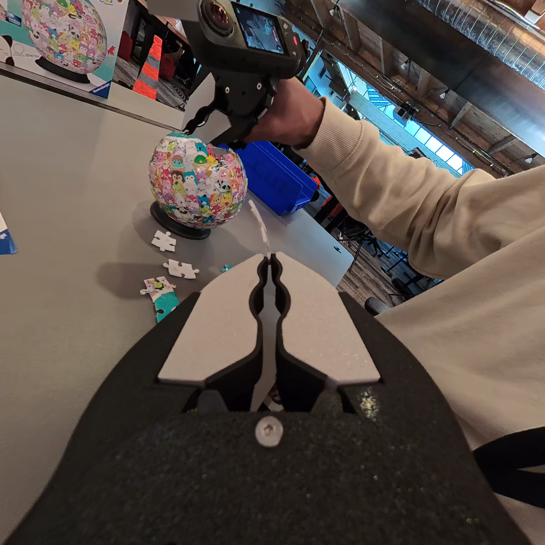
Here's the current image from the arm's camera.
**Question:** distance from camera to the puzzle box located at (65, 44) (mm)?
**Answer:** About 391 millimeters.

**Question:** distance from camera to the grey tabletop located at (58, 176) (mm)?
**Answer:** About 269 millimeters.

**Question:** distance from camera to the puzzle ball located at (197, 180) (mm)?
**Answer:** About 263 millimeters.

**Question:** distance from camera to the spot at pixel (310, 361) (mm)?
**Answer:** About 68 millimeters.

